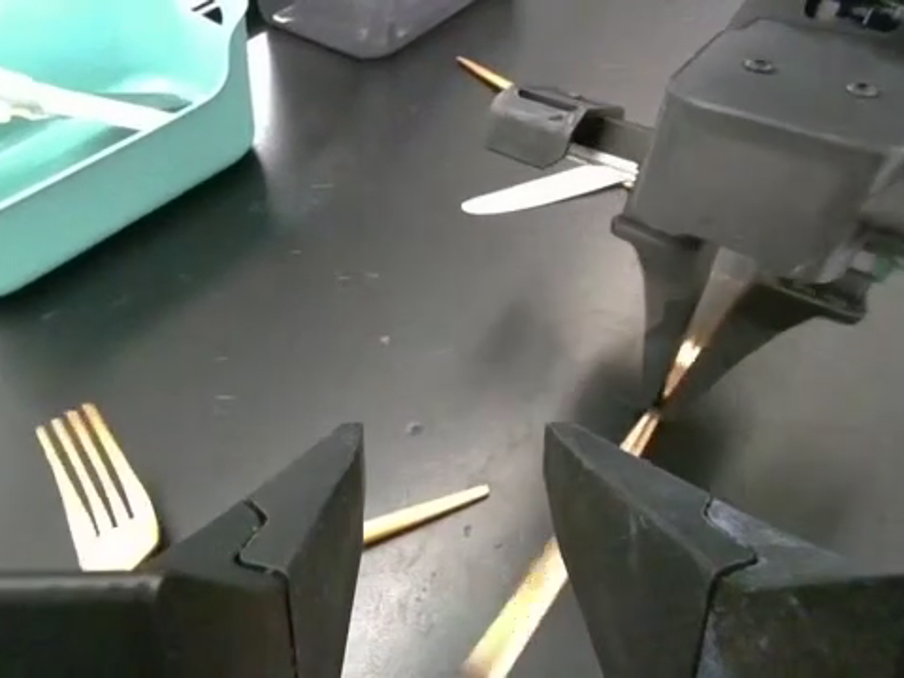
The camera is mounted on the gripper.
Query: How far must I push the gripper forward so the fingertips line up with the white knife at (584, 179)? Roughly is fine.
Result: 24 cm.
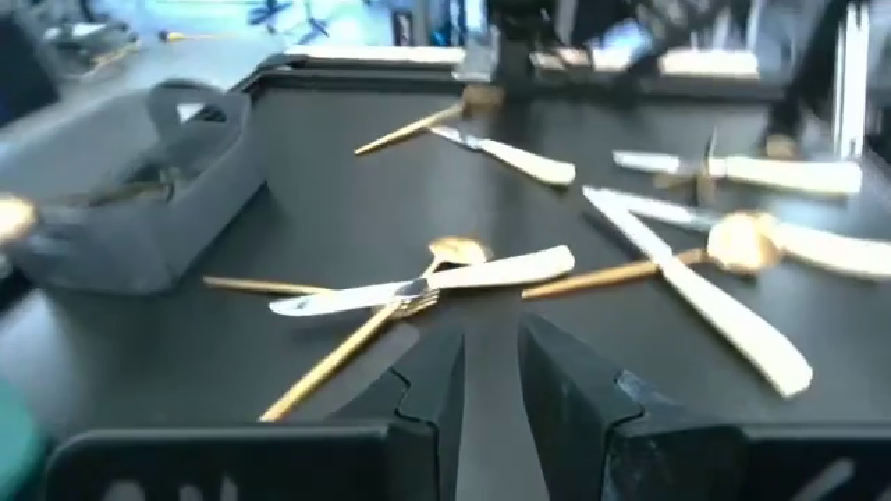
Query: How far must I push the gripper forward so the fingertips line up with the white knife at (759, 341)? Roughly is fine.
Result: 15 cm.
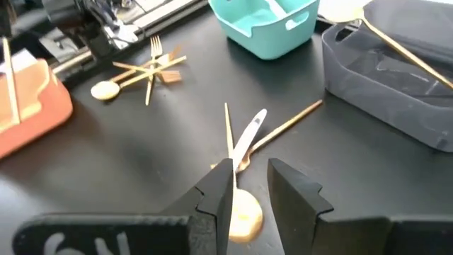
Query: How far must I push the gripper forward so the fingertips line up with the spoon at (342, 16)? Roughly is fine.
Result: 25 cm.
